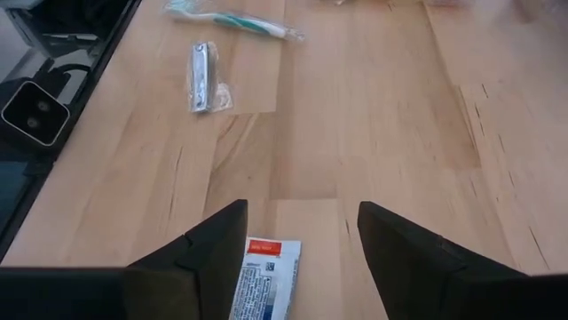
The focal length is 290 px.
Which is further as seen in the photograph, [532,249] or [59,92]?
[59,92]

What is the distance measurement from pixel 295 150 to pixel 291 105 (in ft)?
0.147

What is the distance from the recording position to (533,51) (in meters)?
0.225

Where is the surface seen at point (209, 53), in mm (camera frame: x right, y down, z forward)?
(-69, -104, 277)

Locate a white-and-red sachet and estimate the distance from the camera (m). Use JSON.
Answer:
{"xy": [263, 281], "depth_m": 0.162}

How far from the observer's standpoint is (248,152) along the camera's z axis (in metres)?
0.220

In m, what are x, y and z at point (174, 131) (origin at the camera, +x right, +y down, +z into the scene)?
(-0.091, -0.026, 0.245)

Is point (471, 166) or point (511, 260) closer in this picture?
point (511, 260)

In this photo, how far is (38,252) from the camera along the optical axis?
8.10 inches

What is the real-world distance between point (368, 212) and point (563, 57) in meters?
0.241

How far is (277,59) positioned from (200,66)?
0.236 feet

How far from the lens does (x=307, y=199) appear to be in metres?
0.192

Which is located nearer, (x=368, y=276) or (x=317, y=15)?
(x=368, y=276)

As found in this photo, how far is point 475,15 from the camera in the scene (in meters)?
0.257

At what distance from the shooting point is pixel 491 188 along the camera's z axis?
0.576 ft

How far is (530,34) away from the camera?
23.4 centimetres

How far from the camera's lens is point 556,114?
0.636 feet

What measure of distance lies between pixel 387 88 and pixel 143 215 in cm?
21.0
